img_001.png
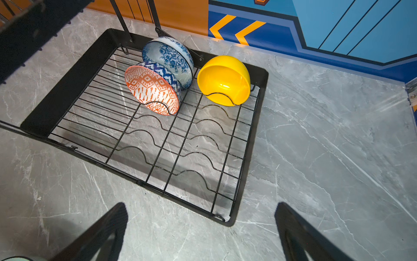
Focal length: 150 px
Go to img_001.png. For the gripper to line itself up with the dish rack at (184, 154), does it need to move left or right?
left
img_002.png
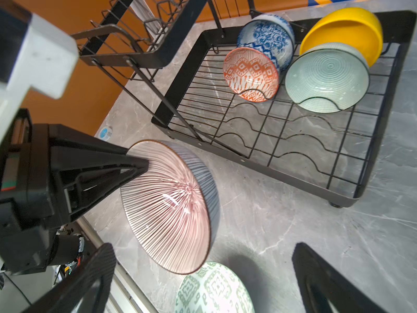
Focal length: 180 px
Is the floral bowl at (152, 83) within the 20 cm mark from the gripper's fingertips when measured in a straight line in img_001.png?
no
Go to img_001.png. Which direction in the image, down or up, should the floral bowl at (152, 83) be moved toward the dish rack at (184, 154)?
down
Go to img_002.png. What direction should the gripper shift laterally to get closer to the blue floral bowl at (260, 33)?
right
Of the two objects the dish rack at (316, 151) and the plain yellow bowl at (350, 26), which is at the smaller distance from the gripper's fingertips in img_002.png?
the dish rack
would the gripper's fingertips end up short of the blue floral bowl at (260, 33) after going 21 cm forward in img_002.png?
yes
